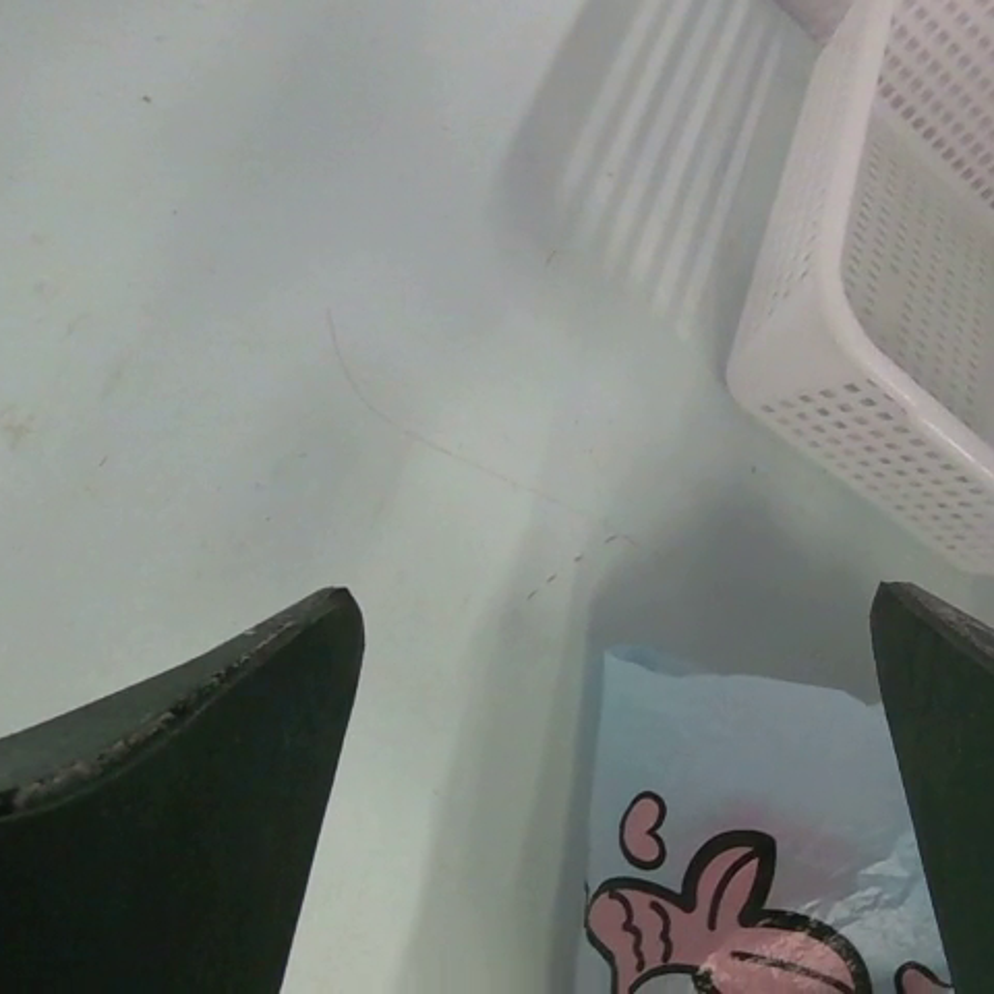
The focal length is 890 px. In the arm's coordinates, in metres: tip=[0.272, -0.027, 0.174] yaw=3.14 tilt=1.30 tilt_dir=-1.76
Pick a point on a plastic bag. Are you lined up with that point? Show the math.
Plastic bag: at (754, 864)
Going straight down, the gripper lands at: (319, 723)
Offset right in the picture ≈ 0.111 m
Offset up in the picture ≈ -0.042 m
Picture right, in the arm's axes = (cos(yaw), sin(yaw)) = (cos(3.14), sin(3.14)) = (-1.000, 0.002)
Picture up, in the arm's axes = (-sin(yaw), cos(yaw)) = (-0.002, -1.000)
Move = offset right × picture right + offset up × picture up = 0.111 × (-1.000, 0.002) + (-0.042) × (-0.002, -1.000) = (-0.111, 0.042) m
New position = tip + move = (0.272, -0.027) + (-0.111, 0.042) = (0.161, 0.015) m
Length of the move = √((-0.111)² + 0.042²) = 0.119 m
Lined up (within 0.02 m)? 0.119 ≥ 0.02, so no
